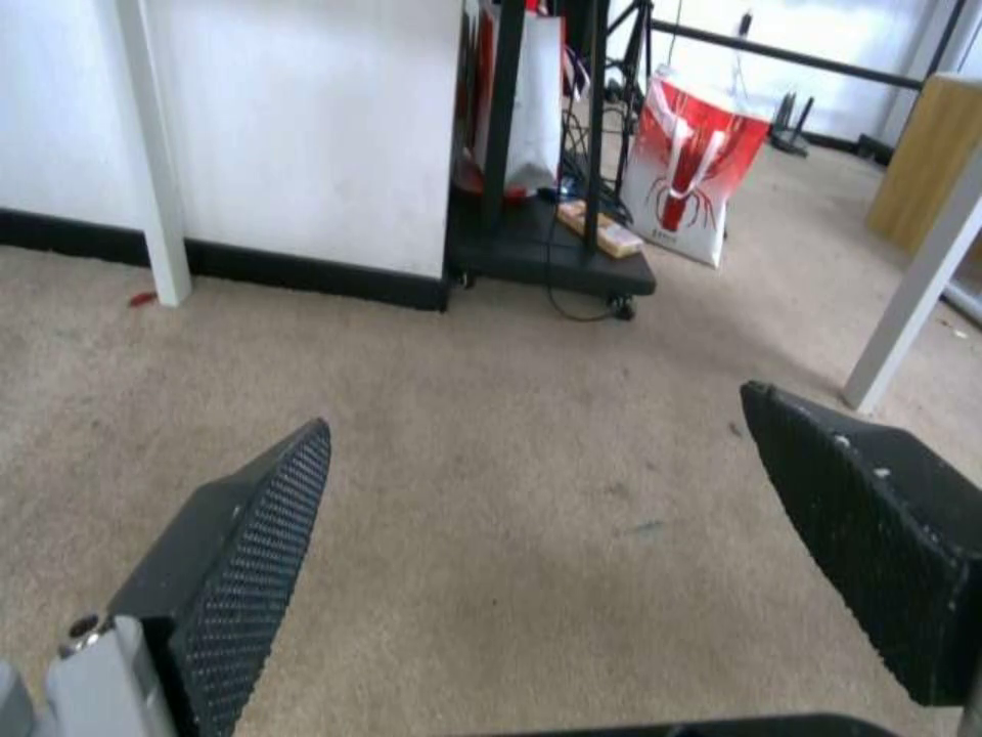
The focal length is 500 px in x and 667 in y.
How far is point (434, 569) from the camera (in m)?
0.531
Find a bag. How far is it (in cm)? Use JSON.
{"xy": [697, 144], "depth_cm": 115.6}
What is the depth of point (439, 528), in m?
0.568
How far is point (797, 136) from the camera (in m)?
2.678
